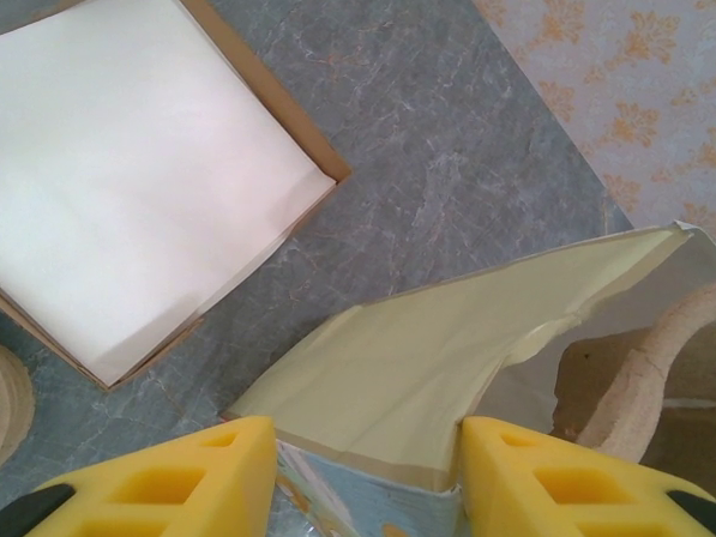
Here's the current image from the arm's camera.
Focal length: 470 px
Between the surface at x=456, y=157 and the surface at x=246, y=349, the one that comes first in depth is the surface at x=246, y=349.
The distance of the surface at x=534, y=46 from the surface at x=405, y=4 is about 0.18 metres.
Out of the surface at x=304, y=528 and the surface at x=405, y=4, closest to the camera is the surface at x=304, y=528.
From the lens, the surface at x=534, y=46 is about 0.55 metres away.
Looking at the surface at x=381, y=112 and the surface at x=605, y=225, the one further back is the surface at x=605, y=225.
